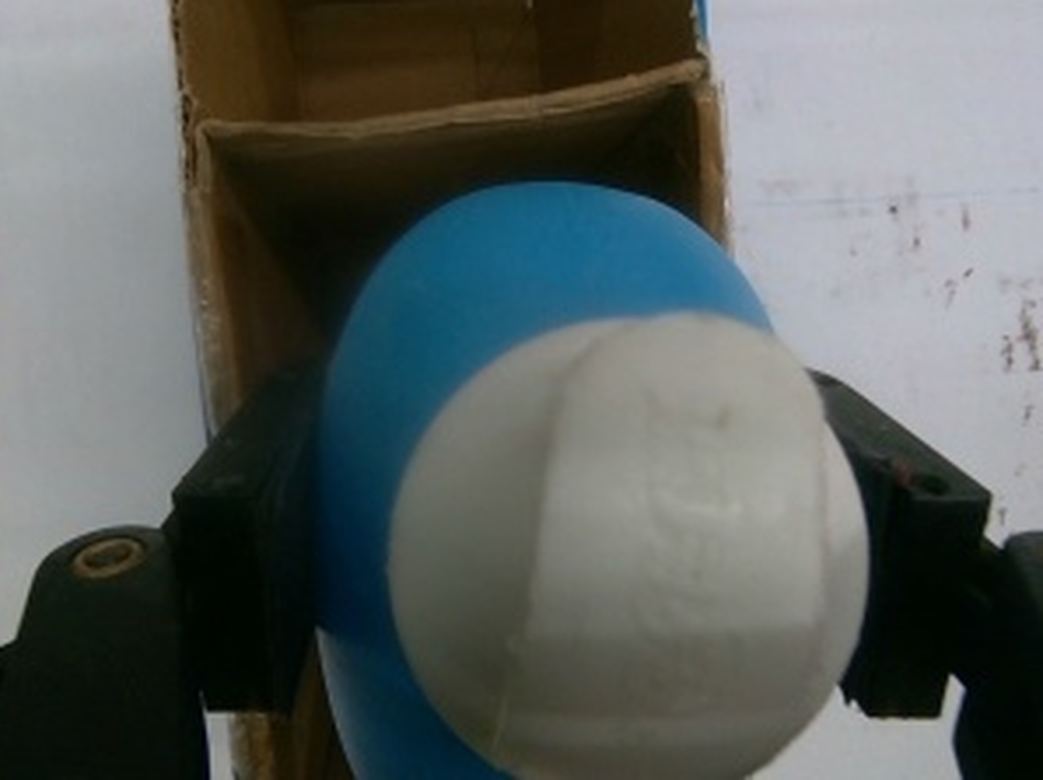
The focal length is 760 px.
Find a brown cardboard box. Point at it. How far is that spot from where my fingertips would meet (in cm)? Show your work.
Where the fingertips would meet: pixel (534, 411), depth ≈ 11.4 cm
Brown cardboard box: pixel (414, 71), depth ≈ 30.2 cm
Ahead = object depth − fingertip depth = 30.2 − 11.4 = 18.8 cm
Right of the fingertips ≈ -3.1 cm
Down from the fingertips ≈ -12.3 cm
Straight-line distance = √(ahead² + right² + down²) = √(18.8² + (-3.1)² + (-12.3)²) = 22.7 cm
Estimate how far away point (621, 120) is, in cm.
15.8
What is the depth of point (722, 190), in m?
0.14
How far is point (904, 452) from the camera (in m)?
0.08
